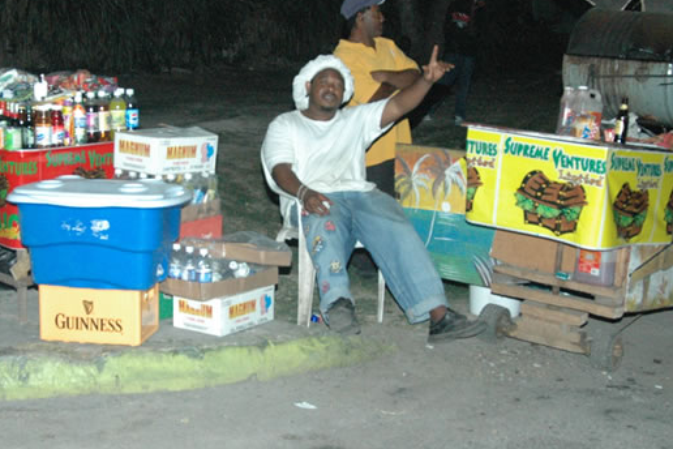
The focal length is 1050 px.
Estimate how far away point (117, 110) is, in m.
6.328
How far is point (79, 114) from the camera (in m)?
6.137
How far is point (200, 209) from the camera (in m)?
6.277
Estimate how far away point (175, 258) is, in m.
5.723
